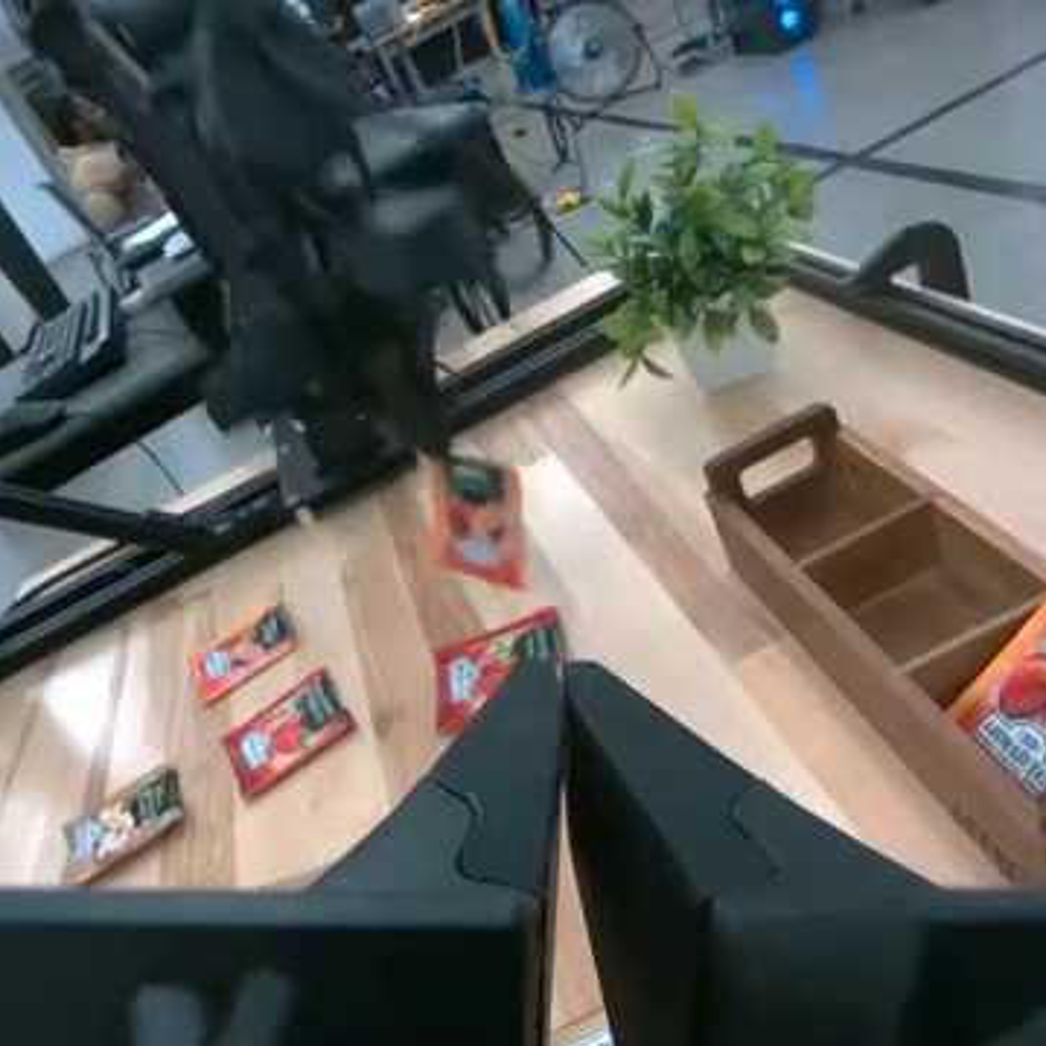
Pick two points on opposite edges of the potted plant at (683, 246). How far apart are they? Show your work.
Real size ≈ 11.2 cm
Endpoints: (615, 228), (783, 273)
Apparent size = sqrt((783 - 615)^2 + (273 - 228)^2) = 174 px
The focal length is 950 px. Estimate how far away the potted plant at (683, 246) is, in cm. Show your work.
Distance = focal length * real size / apparent size = 950 * 11.2 / 174 = 61.1 cm
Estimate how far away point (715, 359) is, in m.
0.631
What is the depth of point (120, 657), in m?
0.715
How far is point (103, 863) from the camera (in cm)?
51.6
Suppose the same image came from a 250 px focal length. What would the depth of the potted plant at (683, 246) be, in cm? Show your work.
Distance = focal length * real size / apparent size = 250 * 11.2 / 174 = 16.1 cm
